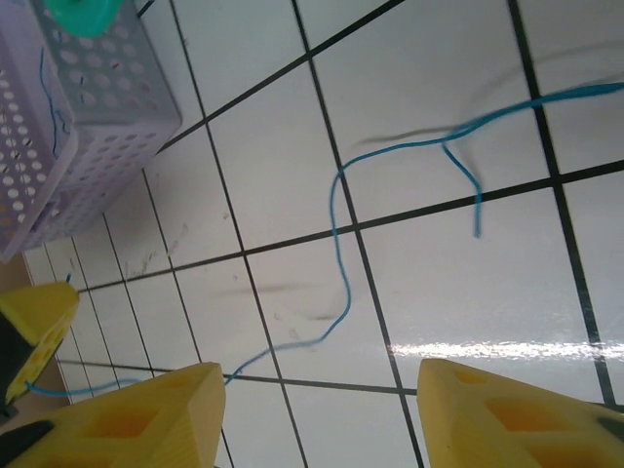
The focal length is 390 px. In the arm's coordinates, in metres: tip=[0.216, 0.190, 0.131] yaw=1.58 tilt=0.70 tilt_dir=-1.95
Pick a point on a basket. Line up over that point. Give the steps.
Basket: at (90, 111)
Going straight down, the gripper lands at: (472, 264)
Gap right in the picture ≈ -0.207 m
Gap up in the picture ≈ 0.083 m
Picture right, in the arm's axes = (cos(yaw), sin(yaw)) = (cos(1.58), sin(1.58)) = (-0.009, 1.000)
Picture up, in the arm's axes = (-sin(yaw), cos(yaw)) = (-1.000, -0.009)
Move = gap right × picture right + gap up × picture up = -0.207 × (-0.009, 1.000) + 0.083 × (-1.000, -0.009) = (-0.081, -0.208) m
New position = tip + move = (0.216, 0.190) + (-0.081, -0.208) = (0.135, -0.018) m
Distance to move = √((-0.081)² + (-0.208)²) = 0.223 m
Lined up before moving (within 0.02 m)? 0.223 ≥ 0.02, so no
